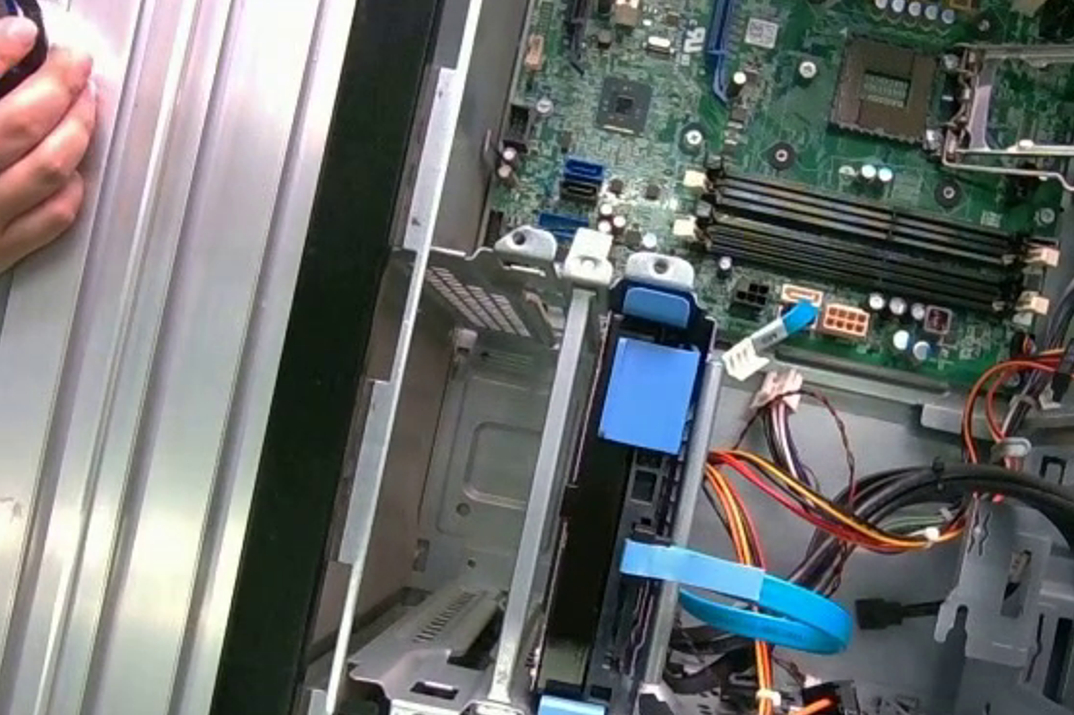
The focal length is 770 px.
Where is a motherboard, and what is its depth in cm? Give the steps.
Position in the image: (746, 127)
Edges: (512, 102), (1065, 189)
Apparent size = sqrt((1065 - 512)^2 + (189 - 102)^2) = 560 px
Physical size: about 24.2 cm
Depth = focal length * physical size / apparent size = 770 * 24.2 / 560 = 33.3 cm
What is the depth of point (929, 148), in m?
0.33
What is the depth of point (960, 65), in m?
0.33
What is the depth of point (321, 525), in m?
0.18
